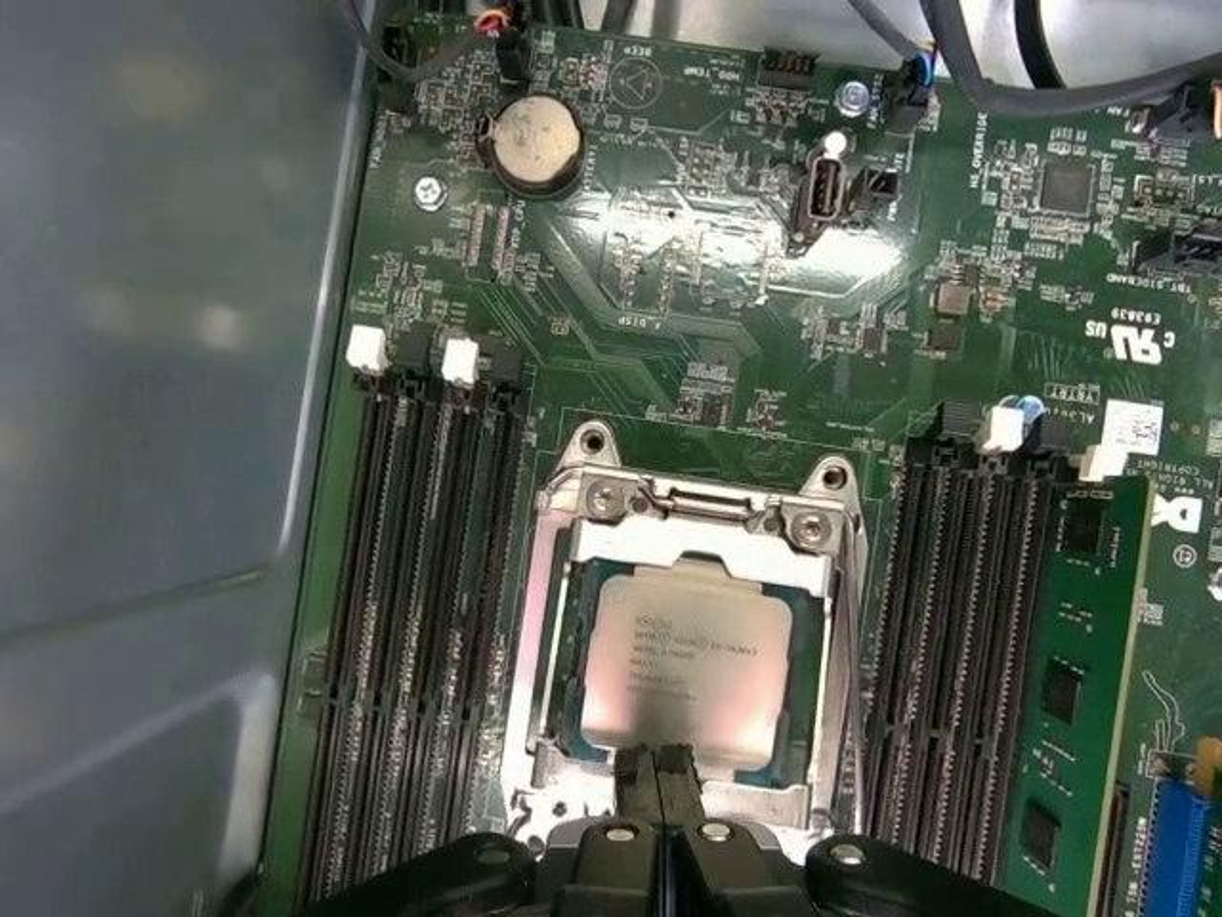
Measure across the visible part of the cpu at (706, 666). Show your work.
Real size ≈ 4.5 cm
Edges: (588, 642), (788, 683)
Apparent size = sqrt((788 - 588)^2 + (683 - 642)^2) = 204 px
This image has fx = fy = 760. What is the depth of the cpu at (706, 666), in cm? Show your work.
Depth = focal length * real size / apparent size = 760 * 4.5 / 204 = 16.8 cm
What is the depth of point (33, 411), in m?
0.095
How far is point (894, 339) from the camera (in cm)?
17.4
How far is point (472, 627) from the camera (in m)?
0.174
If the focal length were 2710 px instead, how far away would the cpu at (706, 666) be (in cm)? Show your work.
Depth = focal length * real size / apparent size = 2710 * 4.5 / 204 = 59.8 cm
